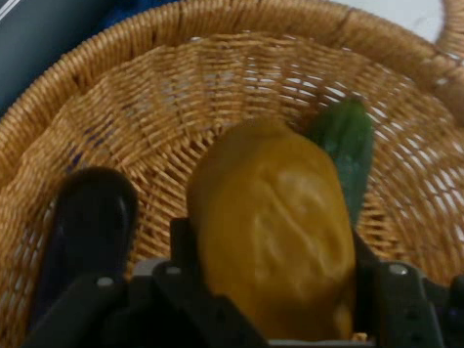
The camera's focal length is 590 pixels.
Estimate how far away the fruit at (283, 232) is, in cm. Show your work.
Actual size ≈ 4.0 cm
Endpoints: (198, 252), (349, 218)
Size in pixels = √((349 - 198)² + (252 - 218)²) = 155 px
Distance = focal length · actual size / size in pixels = 590 · 4.0 / 155 = 15.2 cm
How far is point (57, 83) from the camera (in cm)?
24.6
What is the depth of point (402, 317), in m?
0.108
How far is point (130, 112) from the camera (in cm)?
27.8
